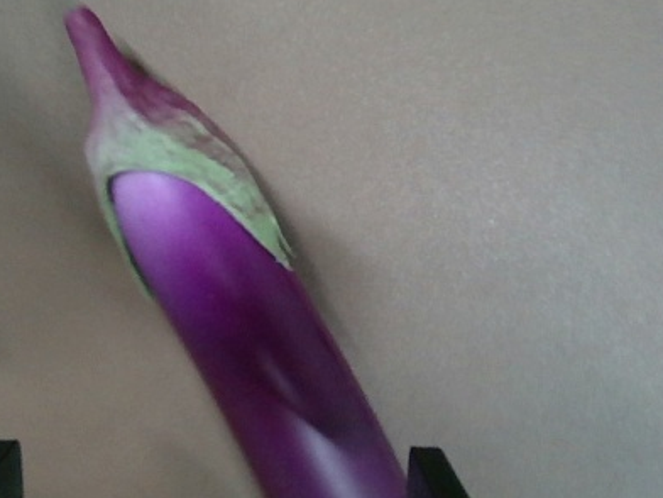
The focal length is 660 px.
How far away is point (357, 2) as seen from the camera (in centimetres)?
17.0

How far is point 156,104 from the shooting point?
0.532ft

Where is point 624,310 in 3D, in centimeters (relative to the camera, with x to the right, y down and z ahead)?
(8.5, 1.8, 20.1)

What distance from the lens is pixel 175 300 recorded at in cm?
17.1

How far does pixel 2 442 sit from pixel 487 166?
0.141 m

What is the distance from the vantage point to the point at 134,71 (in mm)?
165

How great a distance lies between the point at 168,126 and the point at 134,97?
11 mm

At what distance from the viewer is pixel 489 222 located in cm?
19.0

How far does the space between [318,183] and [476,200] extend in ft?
0.145

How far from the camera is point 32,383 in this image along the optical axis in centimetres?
19.0

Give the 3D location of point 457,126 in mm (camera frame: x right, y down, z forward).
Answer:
(34, -33, 181)

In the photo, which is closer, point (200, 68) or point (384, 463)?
point (200, 68)

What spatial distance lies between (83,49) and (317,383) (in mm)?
108

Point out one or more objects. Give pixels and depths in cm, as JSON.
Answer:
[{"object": "eggplant", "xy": [271, 363], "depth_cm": 17.6}]

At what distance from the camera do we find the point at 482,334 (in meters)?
0.199

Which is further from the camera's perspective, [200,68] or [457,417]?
[457,417]

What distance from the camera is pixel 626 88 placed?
7.20 inches
